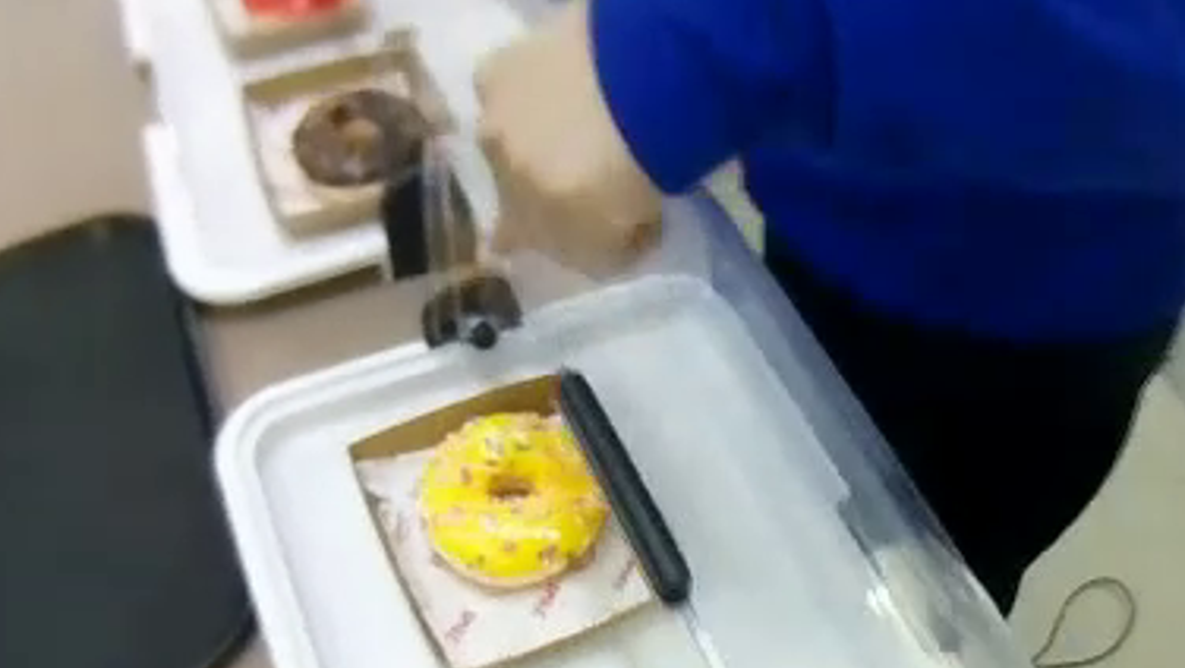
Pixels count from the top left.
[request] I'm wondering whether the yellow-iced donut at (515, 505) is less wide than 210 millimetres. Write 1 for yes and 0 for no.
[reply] 1
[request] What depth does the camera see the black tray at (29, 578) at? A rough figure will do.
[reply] 514 millimetres.
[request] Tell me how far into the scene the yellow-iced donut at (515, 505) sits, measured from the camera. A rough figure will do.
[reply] 544 millimetres.
